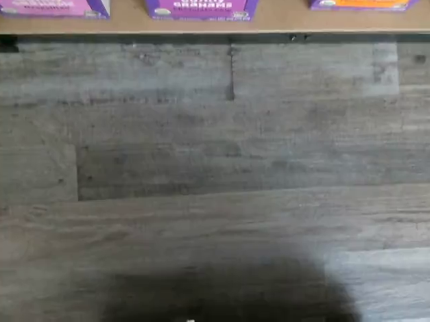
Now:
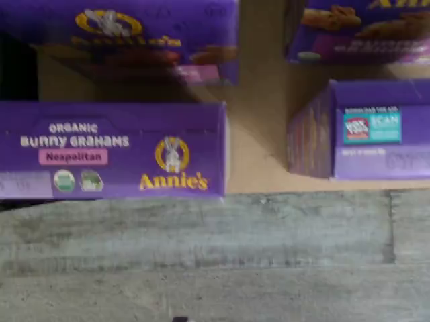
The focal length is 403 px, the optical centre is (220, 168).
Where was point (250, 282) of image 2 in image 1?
[132, 114]
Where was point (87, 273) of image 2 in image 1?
[4, 109]
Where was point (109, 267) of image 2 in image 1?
[22, 104]
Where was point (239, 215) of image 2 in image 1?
[124, 66]
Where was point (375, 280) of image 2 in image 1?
[220, 112]
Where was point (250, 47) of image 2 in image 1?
out of view
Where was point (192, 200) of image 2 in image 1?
[88, 54]
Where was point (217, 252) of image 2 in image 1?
[107, 93]
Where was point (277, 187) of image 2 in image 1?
[143, 27]
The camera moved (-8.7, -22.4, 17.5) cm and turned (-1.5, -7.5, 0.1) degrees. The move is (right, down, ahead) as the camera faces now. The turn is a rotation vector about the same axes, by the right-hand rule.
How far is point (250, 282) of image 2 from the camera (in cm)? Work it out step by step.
In image 1: (132, 114)
Lens distortion: small
Without the rotation = (132, 114) rotated by (1.5, 7.5, -0.1) degrees = (186, 104)
Parallax in y = 104 - 282 = -178 px
Pixels from centre = 104 - 168 = -64 px
Depth = (focal length * move down - pixels from centre * move ahead) / parallax = (403 * (-22.4) - (-64) * 17.5) / (-178) = (-9027.2 - (-1120)) / (-178) = -7907.2 / (-178) = 44.4 cm
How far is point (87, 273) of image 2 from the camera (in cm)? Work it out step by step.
In image 1: (4, 109)
Lens distortion: small
Without the rotation = (4, 109) rotated by (1.5, 7.5, -0.1) degrees = (67, 102)
Parallax in y = 102 - 273 = -171 px
Pixels from centre = 102 - 168 = -66 px
Depth = (focal length * move down - pixels from centre * move ahead) / parallax = (403 * (-22.4) - (-66) * 17.5) / (-171) = (-9027.2 - (-1155)) / (-171) = -7872.2 / (-171) = 46.0 cm
